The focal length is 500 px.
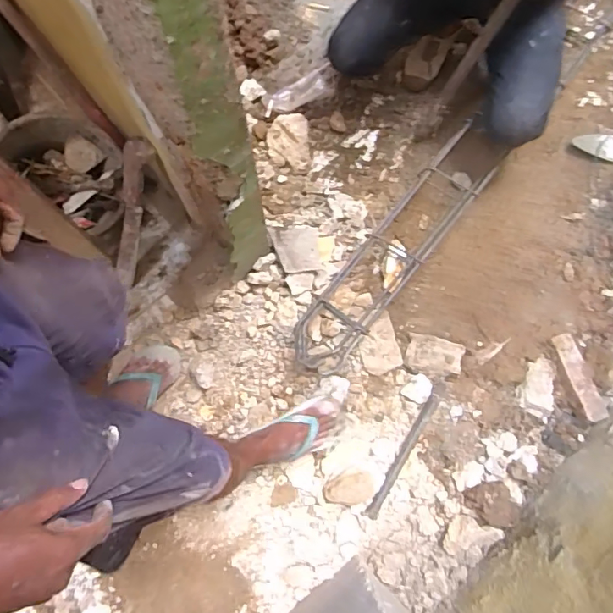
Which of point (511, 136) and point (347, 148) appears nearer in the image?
point (511, 136)

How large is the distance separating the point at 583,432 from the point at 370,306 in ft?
1.778

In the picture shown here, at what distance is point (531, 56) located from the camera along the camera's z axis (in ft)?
3.641

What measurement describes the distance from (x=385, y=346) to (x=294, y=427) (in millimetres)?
296

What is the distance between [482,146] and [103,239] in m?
1.026

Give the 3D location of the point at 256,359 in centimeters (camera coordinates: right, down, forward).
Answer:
(-12.0, 12.6, 119.2)

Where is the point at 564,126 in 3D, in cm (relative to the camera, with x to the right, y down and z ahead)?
(71.8, -50.1, 139.4)

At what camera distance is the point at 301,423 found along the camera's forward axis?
3.419ft

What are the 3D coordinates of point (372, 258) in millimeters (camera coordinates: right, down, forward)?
(167, -120, 1261)

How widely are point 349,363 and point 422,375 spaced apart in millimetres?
170

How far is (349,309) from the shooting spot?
119.6 cm

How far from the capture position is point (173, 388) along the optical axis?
120.3 centimetres

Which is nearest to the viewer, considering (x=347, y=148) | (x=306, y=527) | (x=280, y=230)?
(x=306, y=527)

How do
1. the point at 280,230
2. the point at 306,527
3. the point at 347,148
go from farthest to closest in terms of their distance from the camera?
the point at 347,148 → the point at 280,230 → the point at 306,527

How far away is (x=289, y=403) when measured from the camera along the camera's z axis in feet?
3.876

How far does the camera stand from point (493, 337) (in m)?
1.139

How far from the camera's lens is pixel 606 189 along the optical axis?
4.376ft

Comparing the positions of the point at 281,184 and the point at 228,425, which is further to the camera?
the point at 281,184

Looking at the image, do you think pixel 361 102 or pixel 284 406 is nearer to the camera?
pixel 284 406

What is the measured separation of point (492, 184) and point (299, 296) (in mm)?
610

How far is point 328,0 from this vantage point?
1503 mm

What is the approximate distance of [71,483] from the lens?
0.476 metres

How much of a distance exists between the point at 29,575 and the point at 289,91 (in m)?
1.305
